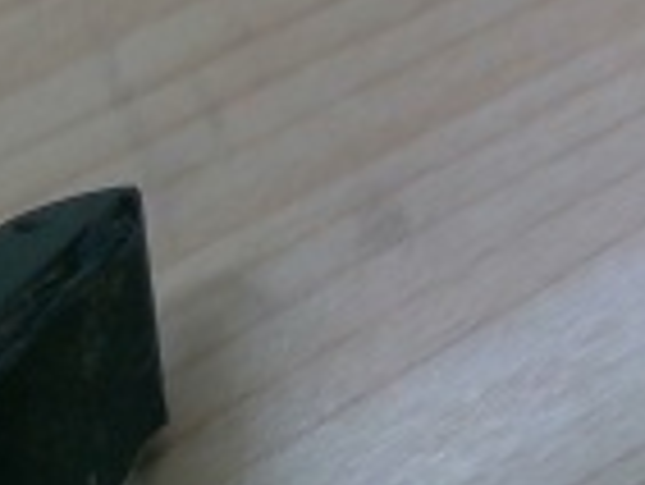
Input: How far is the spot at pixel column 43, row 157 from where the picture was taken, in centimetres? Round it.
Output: approx. 12 cm
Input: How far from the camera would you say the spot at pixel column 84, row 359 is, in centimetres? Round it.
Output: approx. 8 cm
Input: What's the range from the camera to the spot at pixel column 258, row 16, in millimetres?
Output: approx. 123 mm
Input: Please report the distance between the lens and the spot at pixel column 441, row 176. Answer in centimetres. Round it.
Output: approx. 11 cm
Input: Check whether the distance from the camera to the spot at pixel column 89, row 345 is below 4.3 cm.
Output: nope
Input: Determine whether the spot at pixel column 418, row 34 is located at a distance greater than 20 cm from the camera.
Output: nope
